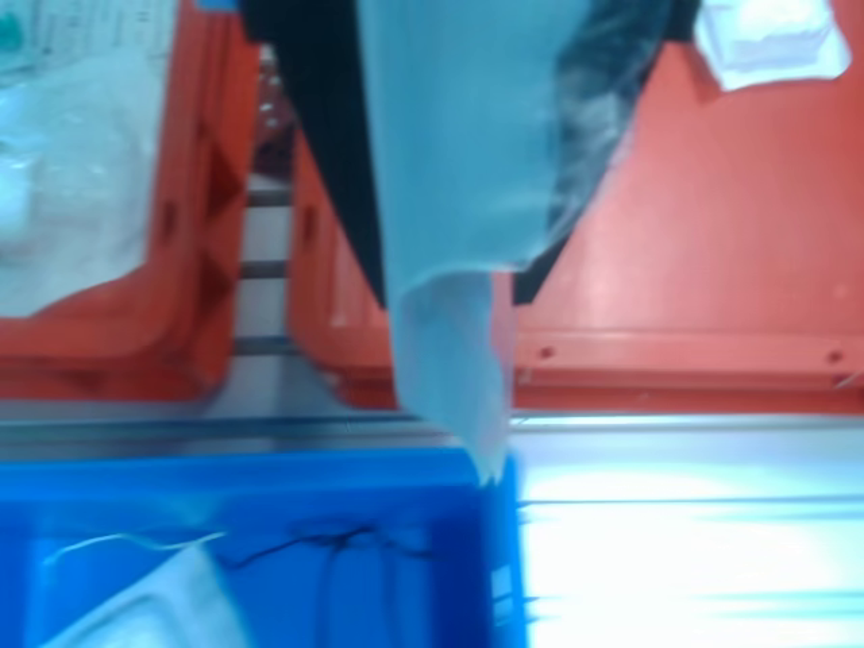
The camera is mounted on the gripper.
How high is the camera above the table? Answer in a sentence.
The lens's height over the table is 37.0 cm.

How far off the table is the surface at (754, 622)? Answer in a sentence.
Relative to the table, the height of the surface at (754, 622) is 0.0 cm.

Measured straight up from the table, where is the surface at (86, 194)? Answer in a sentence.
The surface at (86, 194) is 2.8 cm above the table.

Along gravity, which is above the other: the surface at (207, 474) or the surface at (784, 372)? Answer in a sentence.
Of the surface at (207, 474) and the surface at (784, 372), the surface at (207, 474) is higher.

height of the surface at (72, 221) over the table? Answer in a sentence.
Measured up from the table, the surface at (72, 221) is at 2.5 cm.

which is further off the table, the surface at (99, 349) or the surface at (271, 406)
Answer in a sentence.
Of the surface at (99, 349) and the surface at (271, 406), the surface at (99, 349) is higher.

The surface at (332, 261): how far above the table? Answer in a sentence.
Relative to the table, the height of the surface at (332, 261) is 7.4 cm.

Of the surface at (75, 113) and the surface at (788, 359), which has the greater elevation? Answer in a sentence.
Of the surface at (75, 113) and the surface at (788, 359), the surface at (788, 359) is higher.

